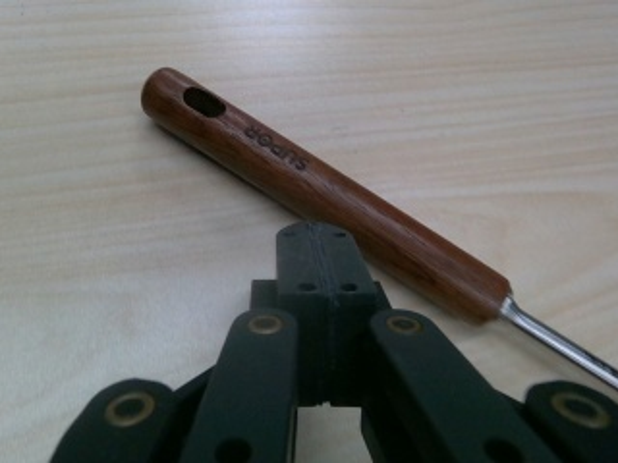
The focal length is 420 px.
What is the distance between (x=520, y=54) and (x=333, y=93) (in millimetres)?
93

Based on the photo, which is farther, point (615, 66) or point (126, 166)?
point (615, 66)

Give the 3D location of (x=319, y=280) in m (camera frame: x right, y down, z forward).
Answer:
(0.002, 0.009, 0.075)

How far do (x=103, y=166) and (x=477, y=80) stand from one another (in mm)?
153

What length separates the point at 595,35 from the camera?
0.690ft

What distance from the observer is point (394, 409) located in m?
0.06

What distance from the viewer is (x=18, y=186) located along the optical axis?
0.12 meters

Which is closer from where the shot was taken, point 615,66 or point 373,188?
point 373,188

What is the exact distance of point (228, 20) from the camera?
0.559 feet

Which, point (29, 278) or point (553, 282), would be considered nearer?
point (29, 278)

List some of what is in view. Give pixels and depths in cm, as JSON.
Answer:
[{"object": "handle", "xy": [325, 193], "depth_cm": 11.4}]

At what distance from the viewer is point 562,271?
0.495 ft

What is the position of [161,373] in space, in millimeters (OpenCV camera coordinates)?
(-41, 39, 112)

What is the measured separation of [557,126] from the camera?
180 millimetres

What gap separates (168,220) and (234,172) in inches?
1.03

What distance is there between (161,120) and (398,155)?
0.279 ft

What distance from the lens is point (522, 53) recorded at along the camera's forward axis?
19.5cm

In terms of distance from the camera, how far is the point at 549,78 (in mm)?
192
